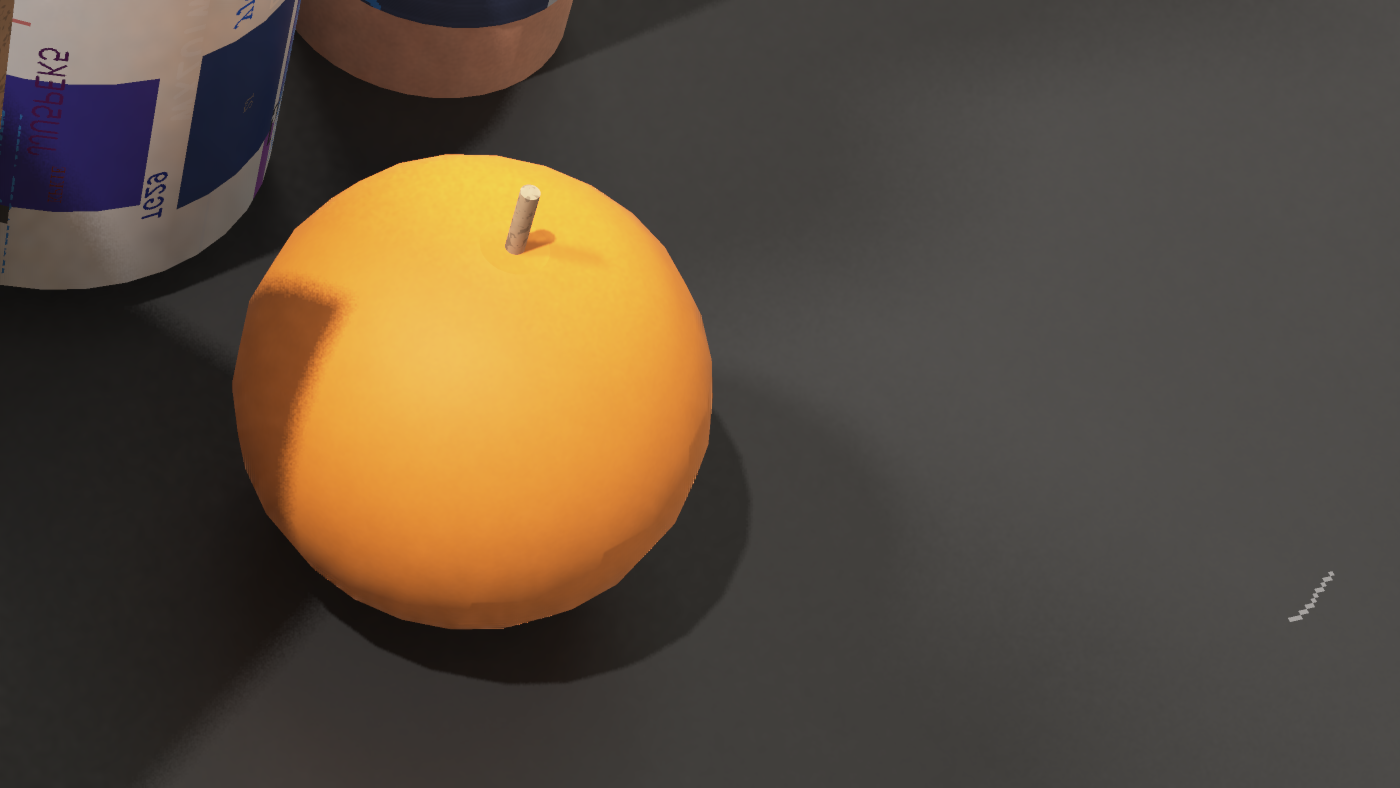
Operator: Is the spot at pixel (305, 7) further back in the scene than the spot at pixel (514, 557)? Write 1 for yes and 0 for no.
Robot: 1
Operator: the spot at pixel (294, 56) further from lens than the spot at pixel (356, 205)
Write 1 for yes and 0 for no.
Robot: 1
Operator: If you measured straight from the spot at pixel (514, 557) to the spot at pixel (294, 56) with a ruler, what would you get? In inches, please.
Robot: 4.8 in.
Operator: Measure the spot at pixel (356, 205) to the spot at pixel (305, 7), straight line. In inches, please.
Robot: 3.6 in.
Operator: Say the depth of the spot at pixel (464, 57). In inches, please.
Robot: 20.5 in.
